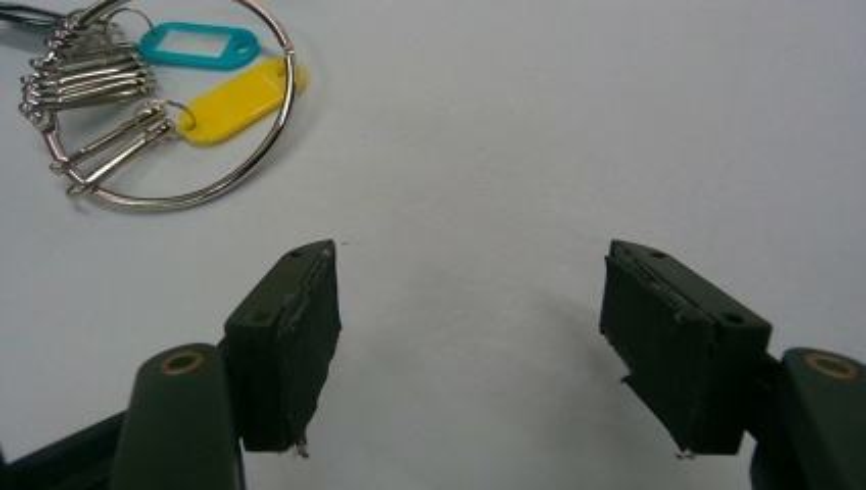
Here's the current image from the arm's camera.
Operator: What is the maximum extent of the yellow tag located at x=233, y=107, in m? Digits only.
Robot: 0.039
